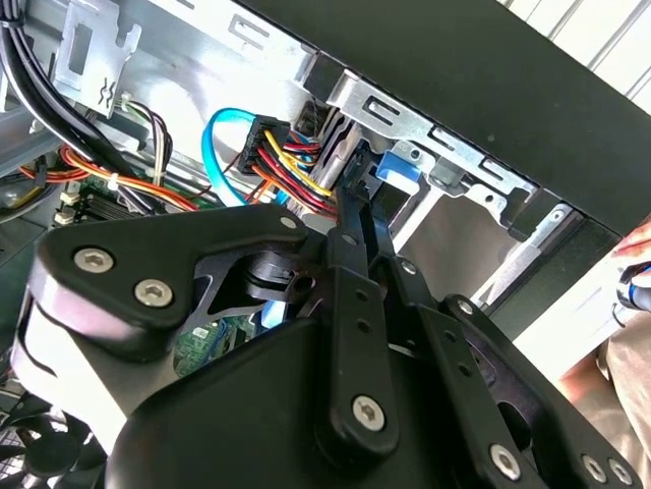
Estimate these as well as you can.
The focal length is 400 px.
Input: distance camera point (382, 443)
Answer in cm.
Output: Maybe 6.1 cm.
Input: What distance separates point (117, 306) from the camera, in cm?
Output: About 6.6 cm.
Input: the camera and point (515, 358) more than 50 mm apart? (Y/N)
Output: Y
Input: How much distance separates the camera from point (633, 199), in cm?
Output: About 14.0 cm from the camera.
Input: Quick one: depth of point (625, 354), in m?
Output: Point (625, 354) sits about 0.422 m away.
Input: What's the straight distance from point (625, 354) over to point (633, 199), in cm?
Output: About 37.6 cm, straight-line.
